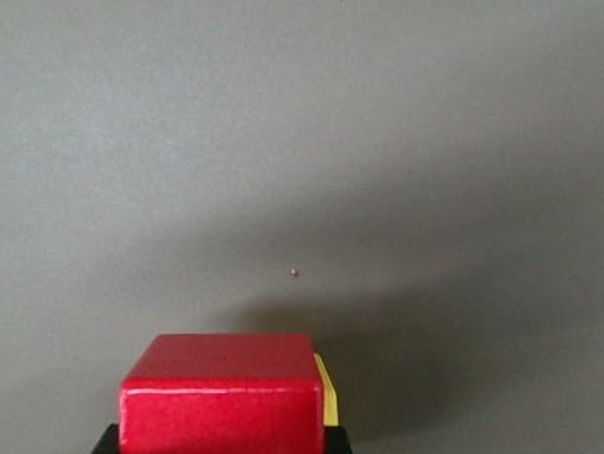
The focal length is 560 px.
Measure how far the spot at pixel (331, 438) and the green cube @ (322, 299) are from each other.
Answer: I can't see the green cube here.
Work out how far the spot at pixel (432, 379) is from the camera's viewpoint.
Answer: 27.2 centimetres
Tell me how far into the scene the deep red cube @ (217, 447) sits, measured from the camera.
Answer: 13.3 centimetres
